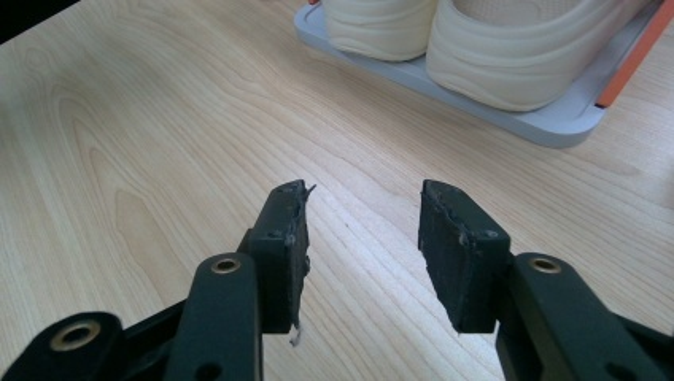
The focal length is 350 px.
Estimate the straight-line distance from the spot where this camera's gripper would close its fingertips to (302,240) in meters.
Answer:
0.030

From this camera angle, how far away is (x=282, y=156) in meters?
0.233

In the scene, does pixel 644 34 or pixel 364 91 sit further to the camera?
pixel 364 91

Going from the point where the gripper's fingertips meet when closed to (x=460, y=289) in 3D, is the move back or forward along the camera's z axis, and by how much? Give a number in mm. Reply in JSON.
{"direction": "back", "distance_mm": 36}

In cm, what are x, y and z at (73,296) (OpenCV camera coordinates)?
(-15.8, 6.4, 20.7)

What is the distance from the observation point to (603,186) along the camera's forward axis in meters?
0.183

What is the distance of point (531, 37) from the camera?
0.164 m

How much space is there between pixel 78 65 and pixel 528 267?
0.426m

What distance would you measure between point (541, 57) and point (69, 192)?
0.317m

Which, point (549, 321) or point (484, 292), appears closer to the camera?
point (549, 321)

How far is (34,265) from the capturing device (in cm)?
22.4

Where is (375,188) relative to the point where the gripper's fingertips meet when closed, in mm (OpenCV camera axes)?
(15, -8, 95)

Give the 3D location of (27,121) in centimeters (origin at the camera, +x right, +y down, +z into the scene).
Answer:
(-27.7, -6.2, 30.8)

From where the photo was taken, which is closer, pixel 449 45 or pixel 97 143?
pixel 449 45

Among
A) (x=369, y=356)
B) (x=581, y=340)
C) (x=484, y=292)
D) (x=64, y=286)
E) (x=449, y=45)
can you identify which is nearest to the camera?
(x=581, y=340)

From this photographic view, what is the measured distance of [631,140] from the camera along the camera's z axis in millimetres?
194

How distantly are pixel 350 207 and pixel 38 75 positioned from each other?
14.23 inches

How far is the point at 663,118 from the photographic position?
19.8cm

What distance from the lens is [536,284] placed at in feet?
0.206

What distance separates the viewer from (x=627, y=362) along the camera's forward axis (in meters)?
0.047

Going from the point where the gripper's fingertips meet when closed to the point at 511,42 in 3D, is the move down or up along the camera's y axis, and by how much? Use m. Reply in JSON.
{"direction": "up", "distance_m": 0.079}

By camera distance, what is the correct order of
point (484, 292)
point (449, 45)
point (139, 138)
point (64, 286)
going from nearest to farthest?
point (484, 292)
point (449, 45)
point (64, 286)
point (139, 138)

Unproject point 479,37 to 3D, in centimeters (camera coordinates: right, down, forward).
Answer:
(7.2, -7.7, 17.4)

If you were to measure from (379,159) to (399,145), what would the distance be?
17mm

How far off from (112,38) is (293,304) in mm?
403

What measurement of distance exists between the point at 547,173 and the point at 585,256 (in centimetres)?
4.9

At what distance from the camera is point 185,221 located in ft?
0.722
